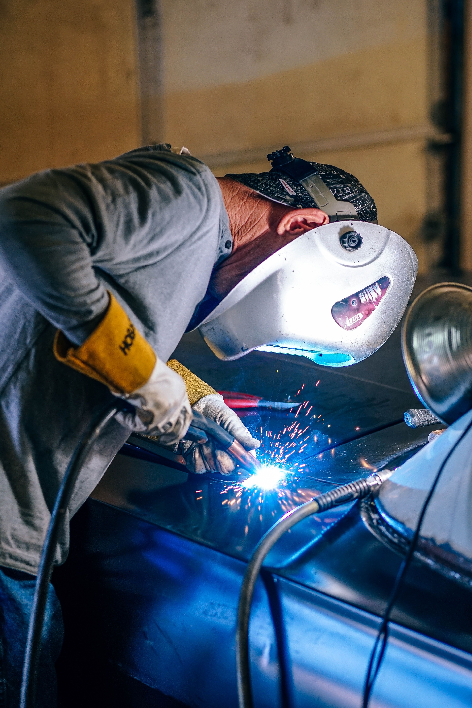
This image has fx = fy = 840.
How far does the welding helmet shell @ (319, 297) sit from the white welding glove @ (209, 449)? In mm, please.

290 mm.

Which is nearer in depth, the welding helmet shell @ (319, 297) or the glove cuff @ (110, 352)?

The glove cuff.

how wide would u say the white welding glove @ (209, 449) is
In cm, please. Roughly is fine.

12 cm.

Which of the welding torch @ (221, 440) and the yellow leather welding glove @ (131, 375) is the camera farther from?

The welding torch.

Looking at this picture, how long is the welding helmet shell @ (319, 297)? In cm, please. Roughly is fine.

35 cm.

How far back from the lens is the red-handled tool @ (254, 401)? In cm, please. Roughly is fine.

157 cm.

